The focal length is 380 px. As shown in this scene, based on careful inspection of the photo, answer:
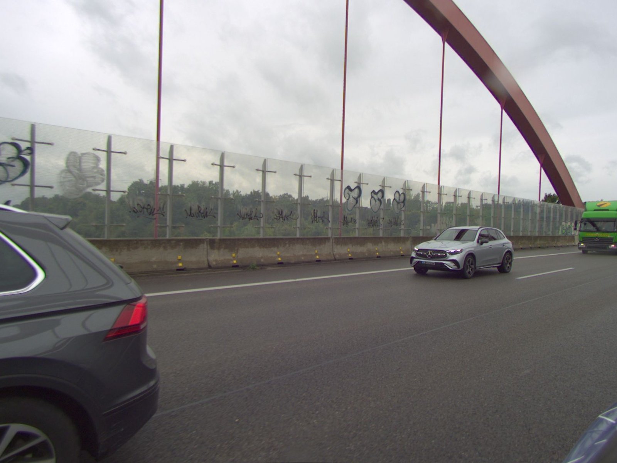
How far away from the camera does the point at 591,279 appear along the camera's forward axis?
11.9m

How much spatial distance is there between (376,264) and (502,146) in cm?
2432

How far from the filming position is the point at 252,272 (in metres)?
12.4

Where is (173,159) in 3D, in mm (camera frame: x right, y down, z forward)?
(-4738, -2435, 13334)

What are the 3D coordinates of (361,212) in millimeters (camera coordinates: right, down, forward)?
(2728, -934, 19859)

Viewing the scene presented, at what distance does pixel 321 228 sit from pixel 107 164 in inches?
2689

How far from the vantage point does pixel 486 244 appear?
41.8 ft

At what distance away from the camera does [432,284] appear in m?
10.4

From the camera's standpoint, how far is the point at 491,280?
450 inches

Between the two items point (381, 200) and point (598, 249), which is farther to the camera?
point (598, 249)

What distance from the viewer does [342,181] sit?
1856cm

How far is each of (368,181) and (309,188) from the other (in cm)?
406

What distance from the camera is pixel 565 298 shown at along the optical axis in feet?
27.8

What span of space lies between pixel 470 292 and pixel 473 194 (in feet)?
67.4

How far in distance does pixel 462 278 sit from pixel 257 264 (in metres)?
6.84

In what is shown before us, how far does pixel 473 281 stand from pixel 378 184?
1028 cm

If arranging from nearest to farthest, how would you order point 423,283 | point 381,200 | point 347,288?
point 347,288, point 423,283, point 381,200

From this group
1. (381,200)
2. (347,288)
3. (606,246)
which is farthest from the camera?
(606,246)

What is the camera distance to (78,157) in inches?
447

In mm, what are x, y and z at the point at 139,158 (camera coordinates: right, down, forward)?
(-5512, -2286, 12400)

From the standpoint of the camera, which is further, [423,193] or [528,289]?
[423,193]

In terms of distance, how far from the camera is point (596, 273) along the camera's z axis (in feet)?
43.5

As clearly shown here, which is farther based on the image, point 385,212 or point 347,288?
point 385,212
